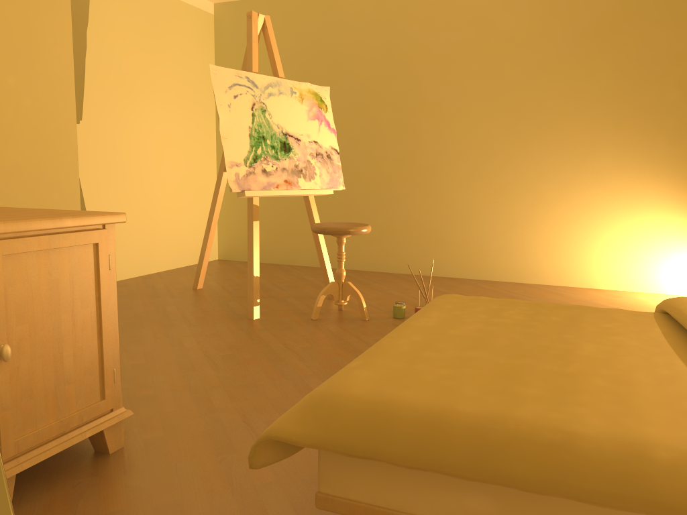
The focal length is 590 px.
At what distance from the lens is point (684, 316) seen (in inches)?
61.7

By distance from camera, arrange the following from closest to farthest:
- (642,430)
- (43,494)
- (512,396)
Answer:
(642,430) → (512,396) → (43,494)

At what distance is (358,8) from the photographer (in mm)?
4988

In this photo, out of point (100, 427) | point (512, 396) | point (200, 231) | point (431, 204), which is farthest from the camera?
point (200, 231)

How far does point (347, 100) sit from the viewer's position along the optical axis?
5126mm

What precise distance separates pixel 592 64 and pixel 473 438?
4.10 meters

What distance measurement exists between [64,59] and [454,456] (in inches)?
85.8

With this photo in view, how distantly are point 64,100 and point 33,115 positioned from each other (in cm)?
16

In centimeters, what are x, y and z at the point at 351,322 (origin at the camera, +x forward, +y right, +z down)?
(342, 5, 37)

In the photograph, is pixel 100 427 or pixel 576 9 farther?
pixel 576 9

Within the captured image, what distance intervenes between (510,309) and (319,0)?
410cm

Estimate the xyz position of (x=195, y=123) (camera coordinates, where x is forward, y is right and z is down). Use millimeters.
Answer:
(5384, -1339, -1217)

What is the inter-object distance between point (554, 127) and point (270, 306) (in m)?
2.55

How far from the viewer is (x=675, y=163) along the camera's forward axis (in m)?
4.23

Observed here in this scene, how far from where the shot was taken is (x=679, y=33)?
13.5 feet

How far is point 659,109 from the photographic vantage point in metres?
4.23

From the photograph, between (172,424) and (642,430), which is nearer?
(642,430)

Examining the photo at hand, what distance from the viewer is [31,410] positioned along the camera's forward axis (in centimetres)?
151

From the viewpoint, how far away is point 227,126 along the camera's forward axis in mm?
3357

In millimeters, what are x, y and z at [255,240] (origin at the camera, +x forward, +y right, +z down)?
(3507, -520, -101)

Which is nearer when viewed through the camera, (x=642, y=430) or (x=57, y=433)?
(x=642, y=430)

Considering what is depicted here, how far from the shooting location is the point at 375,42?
16.3 feet

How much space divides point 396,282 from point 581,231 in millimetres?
1461
